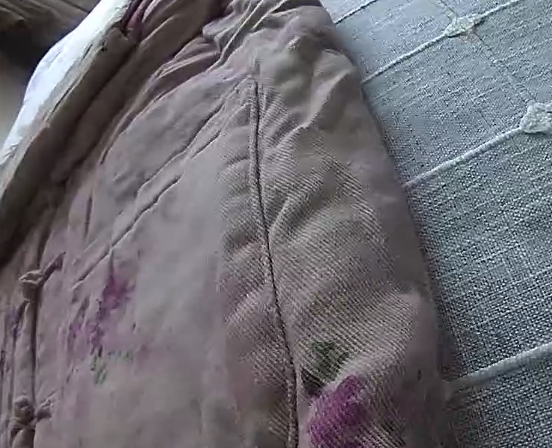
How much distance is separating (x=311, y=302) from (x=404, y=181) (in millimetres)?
69

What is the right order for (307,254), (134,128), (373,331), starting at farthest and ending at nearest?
(134,128)
(307,254)
(373,331)

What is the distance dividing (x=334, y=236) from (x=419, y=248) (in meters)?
0.029

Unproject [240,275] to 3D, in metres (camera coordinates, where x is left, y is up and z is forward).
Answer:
(0.012, -0.018, 0.161)

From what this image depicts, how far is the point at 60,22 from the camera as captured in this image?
2172 mm

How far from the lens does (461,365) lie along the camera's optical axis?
5.00 inches

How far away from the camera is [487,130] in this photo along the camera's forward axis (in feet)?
0.527

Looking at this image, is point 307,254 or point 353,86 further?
point 353,86

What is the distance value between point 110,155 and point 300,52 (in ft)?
0.605

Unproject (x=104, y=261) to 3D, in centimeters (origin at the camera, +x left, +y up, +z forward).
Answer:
(10.5, -1.8, 27.0)

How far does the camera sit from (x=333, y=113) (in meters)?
0.182

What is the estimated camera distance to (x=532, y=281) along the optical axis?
0.123 m

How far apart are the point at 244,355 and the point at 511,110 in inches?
5.23

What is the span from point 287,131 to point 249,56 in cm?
8.1

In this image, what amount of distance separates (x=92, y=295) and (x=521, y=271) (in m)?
0.234

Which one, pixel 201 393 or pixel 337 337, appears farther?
pixel 201 393

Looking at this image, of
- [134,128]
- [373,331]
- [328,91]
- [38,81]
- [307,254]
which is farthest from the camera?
[38,81]

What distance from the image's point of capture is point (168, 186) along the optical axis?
244 mm

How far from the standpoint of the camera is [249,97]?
8.49 inches

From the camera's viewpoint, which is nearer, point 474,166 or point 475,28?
point 474,166

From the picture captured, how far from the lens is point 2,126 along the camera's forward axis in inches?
80.23

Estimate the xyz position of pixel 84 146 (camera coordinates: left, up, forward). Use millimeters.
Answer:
(183, 84, 419)

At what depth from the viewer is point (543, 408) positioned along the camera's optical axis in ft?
0.341
